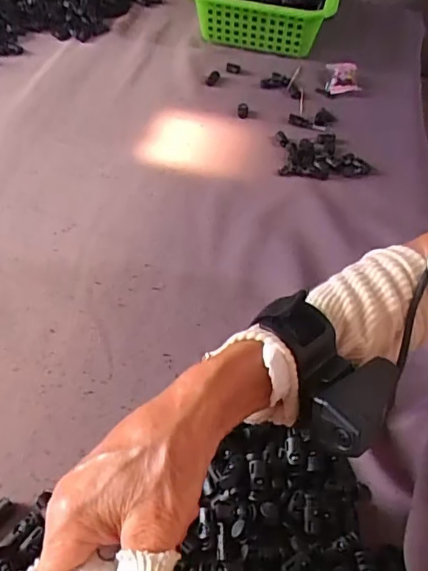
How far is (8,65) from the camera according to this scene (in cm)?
71.4

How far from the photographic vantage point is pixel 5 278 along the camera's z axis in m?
0.468

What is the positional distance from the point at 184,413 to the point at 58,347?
0.231 m

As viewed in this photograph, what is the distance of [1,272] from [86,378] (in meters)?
0.145

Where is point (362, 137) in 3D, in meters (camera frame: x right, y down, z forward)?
(0.191, -0.191, 0.636)

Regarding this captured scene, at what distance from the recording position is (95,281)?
0.476m

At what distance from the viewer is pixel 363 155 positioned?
0.611 meters

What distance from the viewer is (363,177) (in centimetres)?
58.9

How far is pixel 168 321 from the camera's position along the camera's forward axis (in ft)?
1.483

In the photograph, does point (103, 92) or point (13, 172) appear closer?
point (13, 172)

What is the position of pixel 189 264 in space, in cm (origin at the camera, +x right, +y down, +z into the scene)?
(-2.5, -2.1, 49.5)

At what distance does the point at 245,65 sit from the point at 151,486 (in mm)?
670

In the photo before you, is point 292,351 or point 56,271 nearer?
point 292,351

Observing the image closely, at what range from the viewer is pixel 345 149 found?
0.615 m

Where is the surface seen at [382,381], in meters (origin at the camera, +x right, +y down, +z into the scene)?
(0.101, 0.058, 0.291)

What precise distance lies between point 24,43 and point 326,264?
1.873ft

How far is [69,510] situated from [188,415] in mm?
65

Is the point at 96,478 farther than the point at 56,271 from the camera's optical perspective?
No

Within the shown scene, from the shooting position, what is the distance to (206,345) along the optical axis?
437mm

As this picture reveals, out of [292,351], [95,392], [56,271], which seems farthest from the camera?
[56,271]

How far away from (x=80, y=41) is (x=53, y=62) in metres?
0.065

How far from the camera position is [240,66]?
72.0 centimetres

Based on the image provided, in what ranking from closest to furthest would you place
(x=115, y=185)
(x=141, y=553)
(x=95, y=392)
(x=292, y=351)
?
1. (x=141, y=553)
2. (x=292, y=351)
3. (x=95, y=392)
4. (x=115, y=185)
